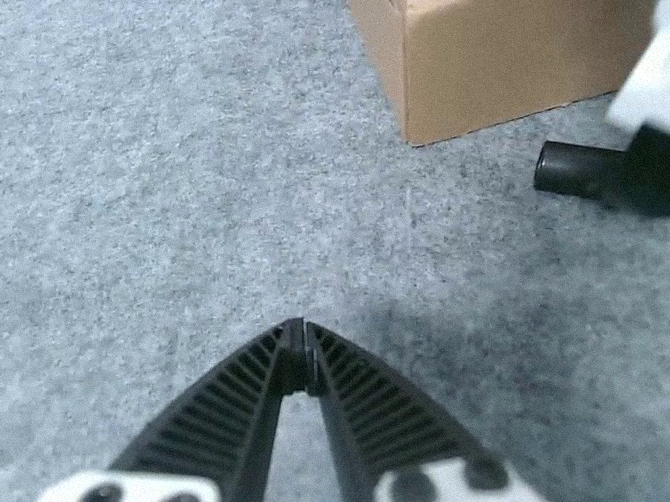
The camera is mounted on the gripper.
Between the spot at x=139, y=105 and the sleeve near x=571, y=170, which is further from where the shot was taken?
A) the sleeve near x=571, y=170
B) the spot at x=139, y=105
B)
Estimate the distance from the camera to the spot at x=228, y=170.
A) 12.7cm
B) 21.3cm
B)
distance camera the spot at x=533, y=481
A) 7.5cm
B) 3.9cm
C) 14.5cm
C)
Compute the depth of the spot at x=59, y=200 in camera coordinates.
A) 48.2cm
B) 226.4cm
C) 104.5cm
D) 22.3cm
D)
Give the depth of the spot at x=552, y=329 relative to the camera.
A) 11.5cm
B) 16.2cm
B)
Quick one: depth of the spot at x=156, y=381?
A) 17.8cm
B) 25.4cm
A)
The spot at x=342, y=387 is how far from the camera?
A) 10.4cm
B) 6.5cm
A)
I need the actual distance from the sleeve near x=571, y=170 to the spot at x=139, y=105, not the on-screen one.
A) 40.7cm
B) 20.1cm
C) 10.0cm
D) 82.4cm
B)
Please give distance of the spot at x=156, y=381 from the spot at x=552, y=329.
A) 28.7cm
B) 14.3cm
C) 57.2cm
B)
